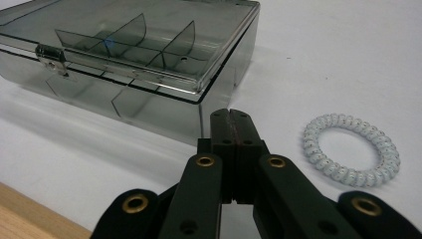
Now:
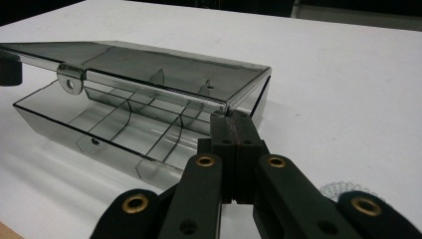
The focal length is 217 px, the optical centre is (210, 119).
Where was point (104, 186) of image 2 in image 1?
[80, 128]
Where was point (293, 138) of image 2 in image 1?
[283, 79]
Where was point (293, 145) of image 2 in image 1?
[283, 85]
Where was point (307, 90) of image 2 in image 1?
[299, 35]
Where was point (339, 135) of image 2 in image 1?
[332, 75]
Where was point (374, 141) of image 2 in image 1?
[368, 79]
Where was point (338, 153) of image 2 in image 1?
[330, 91]
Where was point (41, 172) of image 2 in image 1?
[12, 118]
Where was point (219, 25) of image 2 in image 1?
out of view
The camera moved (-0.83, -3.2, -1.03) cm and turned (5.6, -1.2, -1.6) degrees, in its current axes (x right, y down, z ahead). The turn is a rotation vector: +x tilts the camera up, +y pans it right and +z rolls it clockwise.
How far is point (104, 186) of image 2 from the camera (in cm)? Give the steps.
Same point in image 1: (80, 128)
Lens distortion: small
Without the rotation = (80, 128) rotated by (-5.6, 1.2, 1.6) degrees = (85, 146)
Disparity in y = 146 - 186 = -40 px
Pixels from centre = 146 - 119 = 27 px
Depth = (focal length * move down - pixels from centre * move ahead) / disparity = (217 * (-3.2) - 27 * (-1.03)) / (-40) = (-694.4 - (-27.81)) / (-40) = -666.59 / (-40) = 16.7 cm
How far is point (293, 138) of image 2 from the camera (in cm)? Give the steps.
Same point in image 1: (283, 79)
Lens distortion: small
Without the rotation = (283, 79) rotated by (-5.6, 1.2, 1.6) degrees = (288, 102)
Disparity in y = 102 - 138 = -36 px
Pixels from centre = 102 - 119 = -17 px
Depth = (focal length * move down - pixels from centre * move ahead) / disparity = (217 * (-3.2) - (-17) * (-1.03)) / (-36) = (-694.4 - 17.51) / (-36) = -711.91 / (-36) = 19.8 cm
